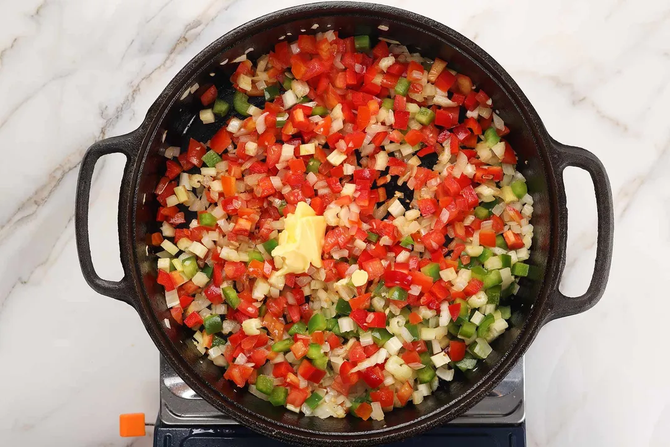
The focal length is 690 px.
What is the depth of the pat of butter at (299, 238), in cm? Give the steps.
Edges: (299, 202), (299, 274)
True size ≈ 5.5 cm
Apparent size = 274 - 202 = 72 px
Distance from the camera = focal length × true size / apparent size = 690 × 5.5 / 72 = 52.7 cm
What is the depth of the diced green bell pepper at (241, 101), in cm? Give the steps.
Edges: (241, 92), (241, 115)
True size ≈ 1.9 cm
Apparent size = 115 - 92 = 23 px
Distance from the camera = focal length × true size / apparent size = 690 × 1.9 / 23 = 57.0 cm
